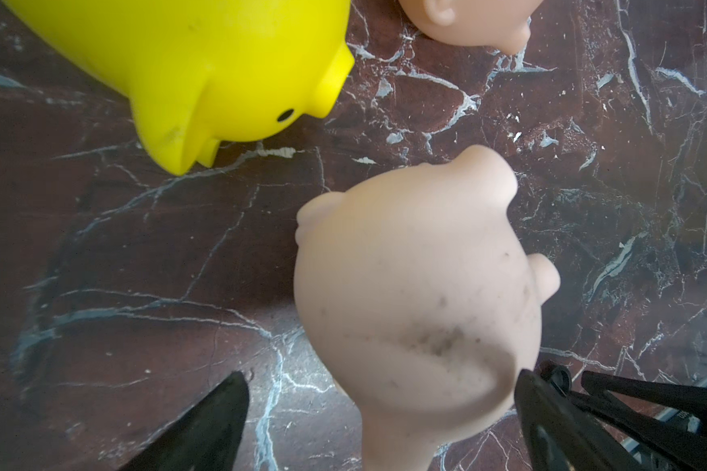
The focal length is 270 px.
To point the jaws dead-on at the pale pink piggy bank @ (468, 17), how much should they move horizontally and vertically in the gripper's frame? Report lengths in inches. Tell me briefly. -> It's 1.9 inches right and 4.6 inches up.
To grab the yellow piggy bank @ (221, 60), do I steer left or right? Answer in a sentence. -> In this image, the yellow piggy bank @ (221, 60) sits on the gripper's left.
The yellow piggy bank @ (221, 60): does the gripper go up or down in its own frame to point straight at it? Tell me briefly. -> Go up.
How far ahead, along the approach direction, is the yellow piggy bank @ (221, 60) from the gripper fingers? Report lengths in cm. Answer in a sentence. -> Along where the gripper points, the separation between its tips and the yellow piggy bank @ (221, 60) is 2.7 centimetres.
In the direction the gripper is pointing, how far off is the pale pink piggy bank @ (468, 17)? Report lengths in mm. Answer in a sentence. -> The axial distance from the jaws to the pale pink piggy bank @ (468, 17) is 119 millimetres.
